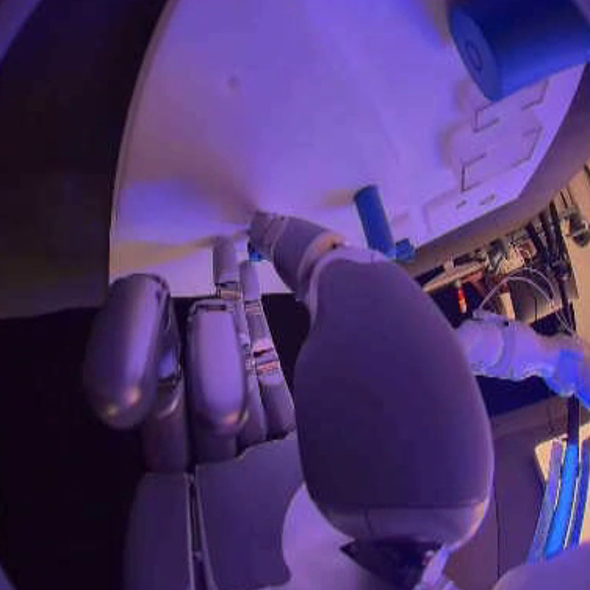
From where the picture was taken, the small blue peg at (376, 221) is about 11.8 cm away.
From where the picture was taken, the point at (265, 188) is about 11.1 cm away.
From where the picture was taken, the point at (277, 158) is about 9.6 cm away.
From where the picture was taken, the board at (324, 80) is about 6.6 cm away.
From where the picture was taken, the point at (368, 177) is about 12.7 cm away.
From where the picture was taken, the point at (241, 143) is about 8.2 cm away.
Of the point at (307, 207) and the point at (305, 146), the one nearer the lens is the point at (305, 146).
